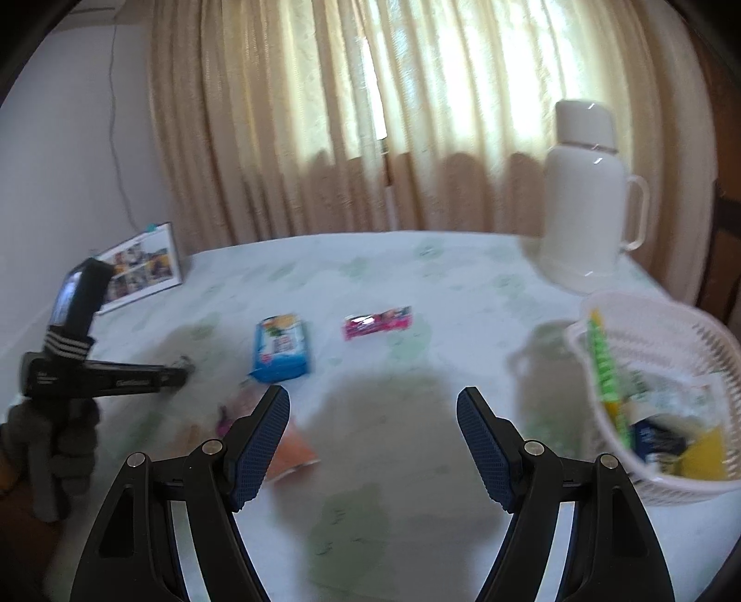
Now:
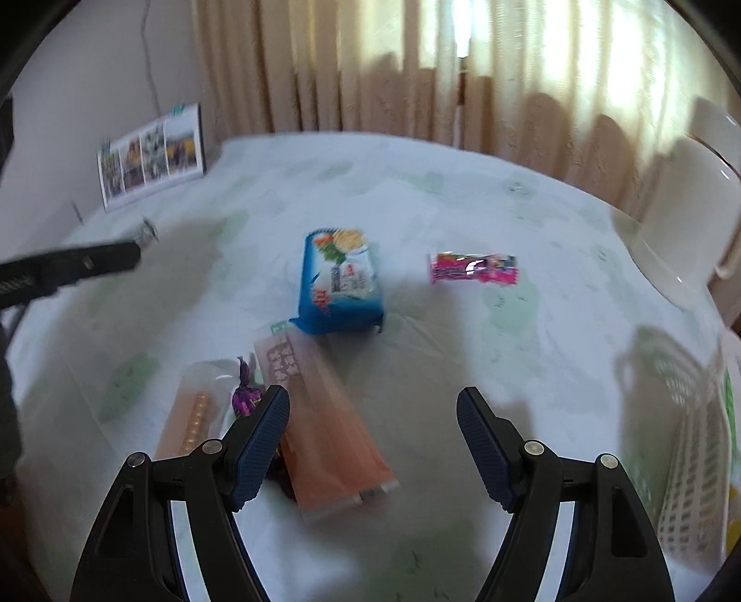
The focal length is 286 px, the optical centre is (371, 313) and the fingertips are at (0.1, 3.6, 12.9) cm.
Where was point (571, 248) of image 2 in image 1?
[472, 286]
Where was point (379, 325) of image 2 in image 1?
[308, 372]
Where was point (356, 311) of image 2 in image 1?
[289, 362]
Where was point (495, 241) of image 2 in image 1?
[401, 299]
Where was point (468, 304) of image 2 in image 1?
[374, 347]
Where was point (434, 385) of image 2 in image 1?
[346, 402]
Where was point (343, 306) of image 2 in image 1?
[280, 361]
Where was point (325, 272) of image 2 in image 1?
[269, 343]
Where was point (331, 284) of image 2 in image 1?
[273, 349]
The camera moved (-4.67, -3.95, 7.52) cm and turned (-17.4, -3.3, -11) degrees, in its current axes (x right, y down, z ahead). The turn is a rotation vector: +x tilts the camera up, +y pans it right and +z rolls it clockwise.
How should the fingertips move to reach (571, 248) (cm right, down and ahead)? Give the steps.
Match in image 1: (472, 286)
Lens distortion: too large to triangulate
Depth ~ 23.1 cm
Right of the camera ~ 20.1 cm
Down from the camera ~ -6.5 cm
From the fingertips = (right, down, depth) - fingertips = (20.1, -6.5, 23.1) - (0.1, 3.6, 12.9) = (20.0, -10.1, 10.2) cm
Between the fingers? no
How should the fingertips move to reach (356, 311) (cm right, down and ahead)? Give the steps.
Match in image 1: (289, 362)
Lens distortion: too large to triangulate
Depth ~ 15.3 cm
Right of the camera = (x - centre x) * depth / focal length = (356 - 371) * 15.3 / 286 = -0.8 cm
Down from the camera = (y - centre y) * depth / focal length = (311 - 313) * 15.3 / 286 = -0.1 cm
From the fingertips = (right, down, depth) - fingertips = (-0.8, -0.1, 15.3) - (0.1, 3.6, 12.9) = (-0.9, -3.7, 2.4) cm
Between the fingers? no
